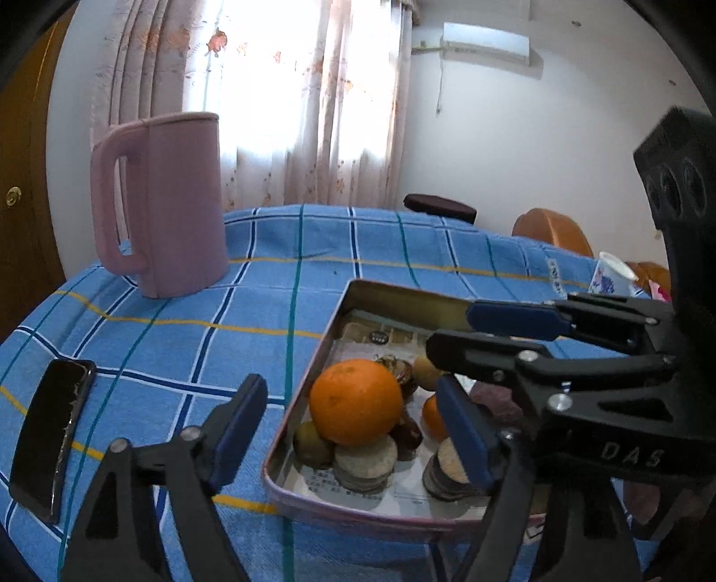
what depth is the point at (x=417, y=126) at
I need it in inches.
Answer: 82.9 inches.
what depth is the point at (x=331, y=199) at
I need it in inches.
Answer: 63.4 inches.
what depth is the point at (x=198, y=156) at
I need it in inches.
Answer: 9.2 inches.
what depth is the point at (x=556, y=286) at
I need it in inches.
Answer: 16.1 inches.
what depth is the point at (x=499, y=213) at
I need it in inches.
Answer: 84.7 inches.
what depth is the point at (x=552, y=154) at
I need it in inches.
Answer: 64.5 inches.
